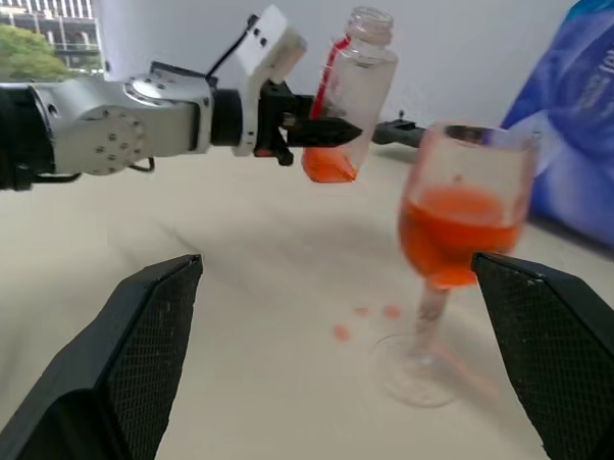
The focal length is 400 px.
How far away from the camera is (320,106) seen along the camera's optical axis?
15.25 inches

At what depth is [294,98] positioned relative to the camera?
365 mm

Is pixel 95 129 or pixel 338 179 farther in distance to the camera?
pixel 338 179

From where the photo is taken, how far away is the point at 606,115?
1.620 feet

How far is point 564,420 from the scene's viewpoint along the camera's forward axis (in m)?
0.07

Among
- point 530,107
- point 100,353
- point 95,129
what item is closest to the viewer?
point 100,353

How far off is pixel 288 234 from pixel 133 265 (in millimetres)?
174

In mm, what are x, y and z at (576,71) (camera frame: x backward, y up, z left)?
(-530, 209, -356)

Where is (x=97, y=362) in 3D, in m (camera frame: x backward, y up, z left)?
(-0.060, -0.020, 0.032)

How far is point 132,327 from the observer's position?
0.216 feet

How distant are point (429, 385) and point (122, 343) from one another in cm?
27.9

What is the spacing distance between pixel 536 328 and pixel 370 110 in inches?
13.68

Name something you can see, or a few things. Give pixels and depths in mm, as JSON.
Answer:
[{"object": "little drink", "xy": [329, 166], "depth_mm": 421}]

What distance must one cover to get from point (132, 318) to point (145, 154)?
0.28m

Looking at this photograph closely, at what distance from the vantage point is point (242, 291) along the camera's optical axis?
0.37 m

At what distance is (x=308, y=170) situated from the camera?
42.5 cm

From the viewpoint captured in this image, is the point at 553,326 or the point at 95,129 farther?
the point at 95,129

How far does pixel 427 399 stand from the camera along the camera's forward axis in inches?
11.18
